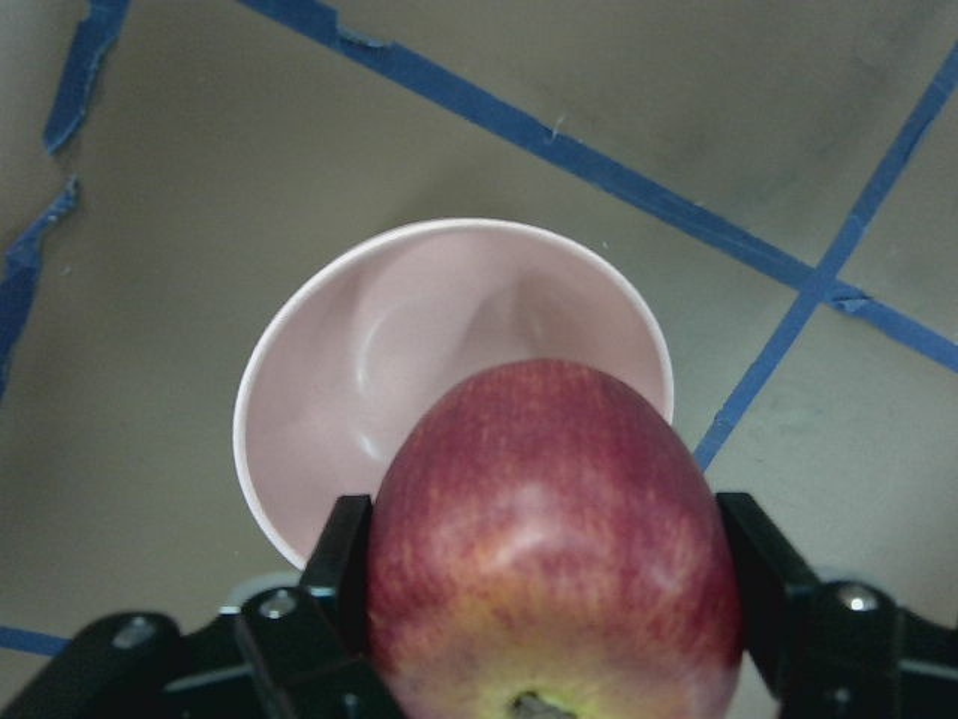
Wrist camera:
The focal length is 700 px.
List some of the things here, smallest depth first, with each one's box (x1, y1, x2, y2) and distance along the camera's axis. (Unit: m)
1. blue tape: [43, 0, 129, 154], 0.183 m
2. blue tape: [240, 0, 811, 289], 0.192 m
3. blue tape: [0, 177, 79, 398], 0.204 m
4. pink bowl: [234, 219, 674, 568], 0.230 m
5. blue tape: [0, 626, 69, 656], 0.249 m
6. blue tape: [695, 43, 958, 469], 0.256 m
7. blue tape: [826, 283, 958, 371], 0.261 m

